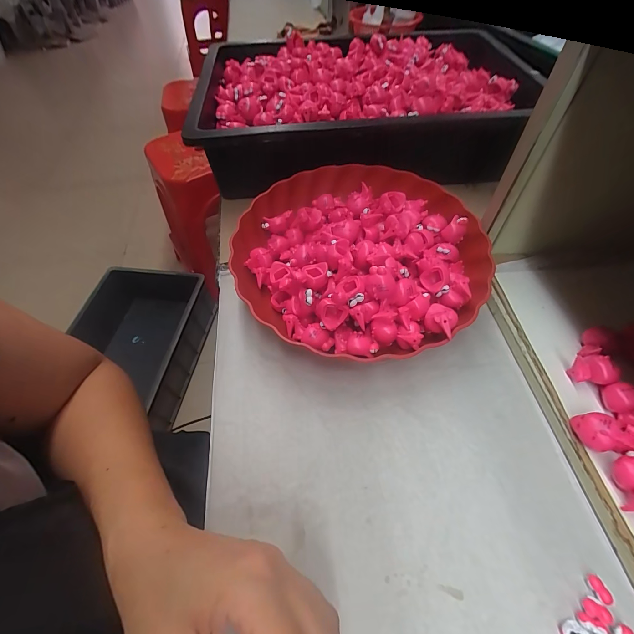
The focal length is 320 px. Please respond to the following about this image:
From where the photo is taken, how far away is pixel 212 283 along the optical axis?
4.709ft

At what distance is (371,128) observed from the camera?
353 mm

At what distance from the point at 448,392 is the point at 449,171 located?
0.299 meters

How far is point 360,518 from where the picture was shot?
0.226 metres

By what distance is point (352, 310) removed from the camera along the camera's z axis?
0.266 meters

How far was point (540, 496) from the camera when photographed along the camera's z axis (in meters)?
0.230

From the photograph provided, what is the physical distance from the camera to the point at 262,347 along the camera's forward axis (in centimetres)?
30.5

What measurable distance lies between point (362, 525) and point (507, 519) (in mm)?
100

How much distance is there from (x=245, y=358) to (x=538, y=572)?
25.8 centimetres

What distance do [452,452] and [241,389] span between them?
0.176m

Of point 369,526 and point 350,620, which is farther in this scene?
point 369,526

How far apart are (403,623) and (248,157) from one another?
1.447 ft

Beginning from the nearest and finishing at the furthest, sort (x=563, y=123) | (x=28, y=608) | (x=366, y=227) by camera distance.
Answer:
(x=28, y=608) < (x=563, y=123) < (x=366, y=227)

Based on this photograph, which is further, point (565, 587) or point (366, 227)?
point (366, 227)

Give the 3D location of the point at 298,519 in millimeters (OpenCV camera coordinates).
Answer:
(-13, 141, 224)

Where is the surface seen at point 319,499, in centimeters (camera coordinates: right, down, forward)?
(0.2, 13.1, 23.1)

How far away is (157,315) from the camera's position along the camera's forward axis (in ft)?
4.343

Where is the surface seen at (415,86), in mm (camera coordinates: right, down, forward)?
(123, -286, 401)

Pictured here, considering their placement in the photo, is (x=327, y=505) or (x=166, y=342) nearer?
(x=327, y=505)

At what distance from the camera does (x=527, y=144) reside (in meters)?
0.248

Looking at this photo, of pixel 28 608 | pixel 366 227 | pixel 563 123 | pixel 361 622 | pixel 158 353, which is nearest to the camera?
pixel 28 608

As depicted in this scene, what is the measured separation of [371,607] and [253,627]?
0.362ft

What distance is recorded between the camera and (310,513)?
0.743 ft
